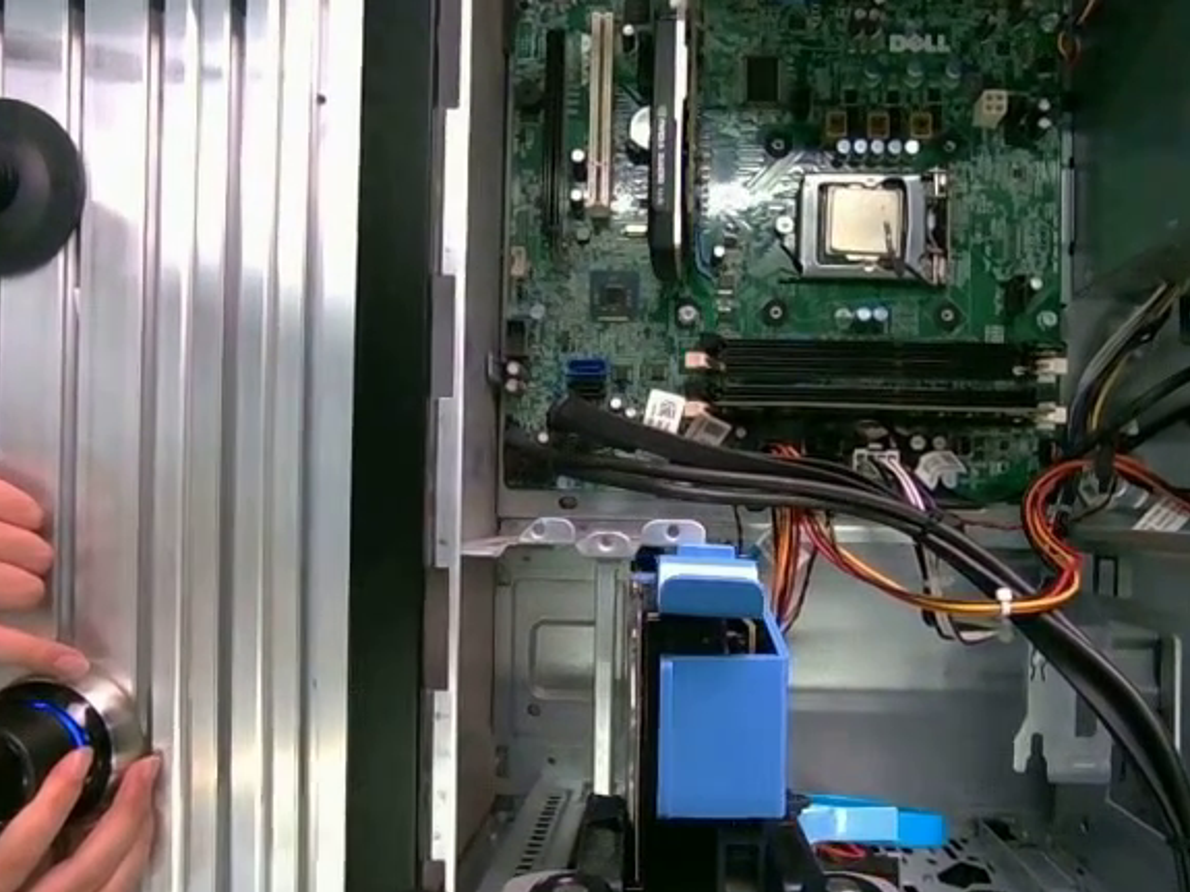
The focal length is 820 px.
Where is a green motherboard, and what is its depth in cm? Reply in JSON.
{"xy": [779, 201], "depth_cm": 35.7}
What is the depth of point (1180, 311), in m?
0.361
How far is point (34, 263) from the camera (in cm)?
38.7
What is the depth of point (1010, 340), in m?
0.354
